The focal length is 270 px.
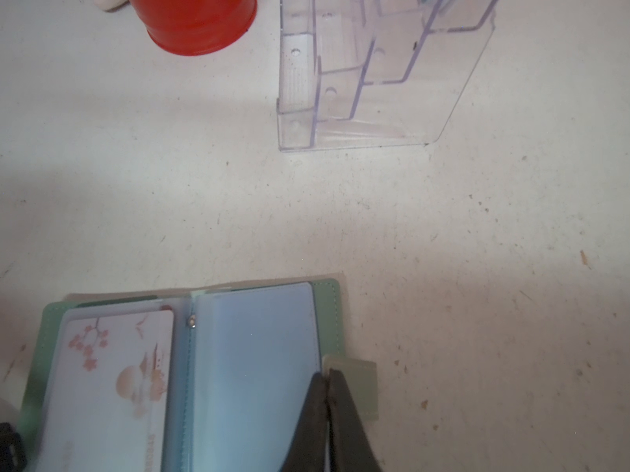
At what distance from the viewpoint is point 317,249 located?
15.1 cm

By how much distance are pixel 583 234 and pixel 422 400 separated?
12.3 centimetres

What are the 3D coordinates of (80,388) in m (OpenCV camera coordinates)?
(-0.112, 0.069, 0.130)

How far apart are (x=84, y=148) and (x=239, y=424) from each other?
0.198m

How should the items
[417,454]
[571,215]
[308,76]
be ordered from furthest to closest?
[308,76] > [571,215] > [417,454]

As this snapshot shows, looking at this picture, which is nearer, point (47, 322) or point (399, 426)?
point (399, 426)

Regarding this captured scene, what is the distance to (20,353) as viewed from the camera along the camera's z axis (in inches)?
5.90

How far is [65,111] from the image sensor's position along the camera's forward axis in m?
0.202

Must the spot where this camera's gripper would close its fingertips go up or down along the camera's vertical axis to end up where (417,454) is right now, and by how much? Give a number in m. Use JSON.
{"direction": "down", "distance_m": 0.042}

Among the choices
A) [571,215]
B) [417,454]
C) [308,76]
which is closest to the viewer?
[417,454]

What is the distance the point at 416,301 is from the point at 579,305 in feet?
0.268

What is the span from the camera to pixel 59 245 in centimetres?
16.7

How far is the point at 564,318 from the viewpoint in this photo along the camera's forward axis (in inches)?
5.07

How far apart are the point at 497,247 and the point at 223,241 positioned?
0.513 feet

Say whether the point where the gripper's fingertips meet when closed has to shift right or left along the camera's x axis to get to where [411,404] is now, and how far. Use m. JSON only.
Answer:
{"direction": "right", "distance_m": 0.043}

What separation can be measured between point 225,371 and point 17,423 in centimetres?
11.1

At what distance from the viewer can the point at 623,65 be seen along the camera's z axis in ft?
0.564

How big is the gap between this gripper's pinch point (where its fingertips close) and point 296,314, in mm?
44

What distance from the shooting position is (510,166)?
0.513 ft

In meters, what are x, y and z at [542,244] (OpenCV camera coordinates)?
(0.125, 0.005, 0.141)

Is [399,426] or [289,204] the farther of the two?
[289,204]

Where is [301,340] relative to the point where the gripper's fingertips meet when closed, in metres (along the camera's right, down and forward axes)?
(-0.009, -0.002, 0.037)

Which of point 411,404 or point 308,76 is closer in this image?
point 411,404

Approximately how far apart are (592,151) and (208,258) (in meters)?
0.240

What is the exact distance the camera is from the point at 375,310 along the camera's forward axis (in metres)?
0.138

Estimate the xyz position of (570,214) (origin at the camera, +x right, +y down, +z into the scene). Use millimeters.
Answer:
(145, -12, 144)

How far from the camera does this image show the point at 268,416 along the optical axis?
0.403 ft
